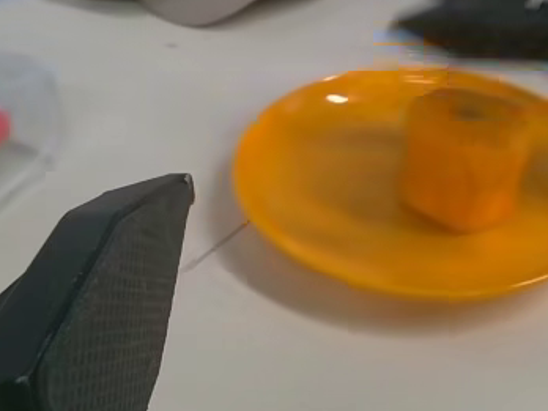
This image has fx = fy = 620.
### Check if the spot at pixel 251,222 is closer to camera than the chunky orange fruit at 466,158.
nope

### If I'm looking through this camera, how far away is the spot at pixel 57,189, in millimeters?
About 340 mm.

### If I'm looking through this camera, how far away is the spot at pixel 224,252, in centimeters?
Its depth is about 29.5 cm.

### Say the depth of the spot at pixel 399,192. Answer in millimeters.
It's about 313 mm away.

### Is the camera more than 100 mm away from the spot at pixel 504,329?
yep

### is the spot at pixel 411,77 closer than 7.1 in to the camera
nope

